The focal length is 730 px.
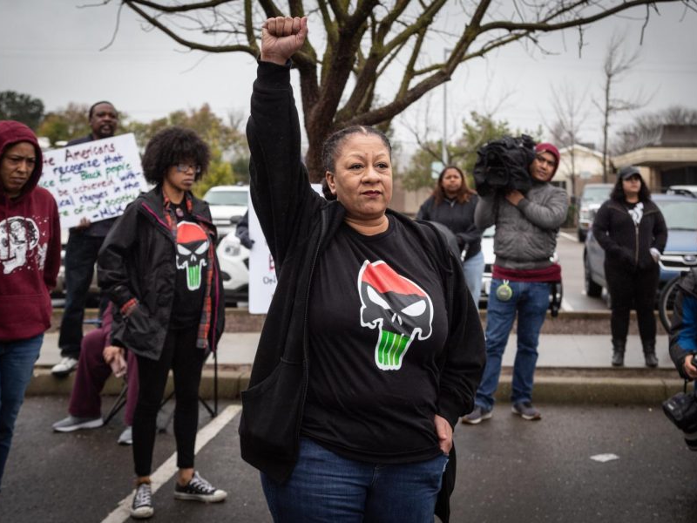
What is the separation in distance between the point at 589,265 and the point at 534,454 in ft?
25.1

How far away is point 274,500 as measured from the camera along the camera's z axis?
7.46ft

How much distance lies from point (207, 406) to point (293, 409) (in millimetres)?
3965

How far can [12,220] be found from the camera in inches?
148

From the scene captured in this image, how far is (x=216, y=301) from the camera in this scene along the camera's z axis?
14.1ft

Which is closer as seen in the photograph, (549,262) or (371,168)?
(371,168)

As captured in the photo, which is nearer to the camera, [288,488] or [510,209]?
[288,488]

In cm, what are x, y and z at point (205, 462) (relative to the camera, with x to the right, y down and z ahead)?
(-97, 136, 498)

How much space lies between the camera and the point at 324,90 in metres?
5.73

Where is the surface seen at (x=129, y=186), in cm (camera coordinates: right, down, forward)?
(-206, -70, 693)

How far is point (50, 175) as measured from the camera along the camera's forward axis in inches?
270

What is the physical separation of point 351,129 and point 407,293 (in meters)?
0.57

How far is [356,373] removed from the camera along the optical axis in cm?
221

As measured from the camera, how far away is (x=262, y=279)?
6.11 meters

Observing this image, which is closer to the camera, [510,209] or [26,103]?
[510,209]

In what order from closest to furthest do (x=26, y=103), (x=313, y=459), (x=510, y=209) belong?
1. (x=313, y=459)
2. (x=510, y=209)
3. (x=26, y=103)

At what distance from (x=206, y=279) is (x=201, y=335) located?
0.32m

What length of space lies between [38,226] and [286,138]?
2227 millimetres

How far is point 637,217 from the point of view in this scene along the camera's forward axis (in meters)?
7.10

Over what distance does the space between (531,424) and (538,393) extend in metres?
0.65

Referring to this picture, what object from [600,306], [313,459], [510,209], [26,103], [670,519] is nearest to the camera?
[313,459]

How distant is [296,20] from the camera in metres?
2.15

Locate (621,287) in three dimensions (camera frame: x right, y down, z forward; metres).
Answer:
(2.65, 0.25, 7.10)
